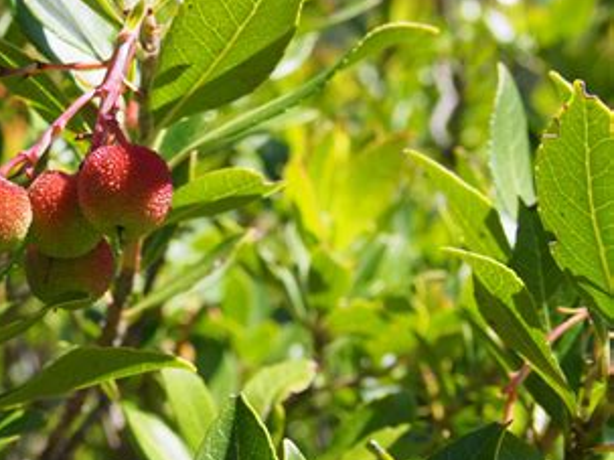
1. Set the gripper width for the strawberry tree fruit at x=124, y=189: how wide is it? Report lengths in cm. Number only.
1.8
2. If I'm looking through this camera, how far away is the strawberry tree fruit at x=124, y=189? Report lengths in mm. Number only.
360
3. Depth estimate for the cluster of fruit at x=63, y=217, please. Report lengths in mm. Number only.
371
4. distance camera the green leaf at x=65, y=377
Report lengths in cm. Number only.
37.1
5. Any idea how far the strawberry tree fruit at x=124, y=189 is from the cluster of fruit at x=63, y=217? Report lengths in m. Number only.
0.017
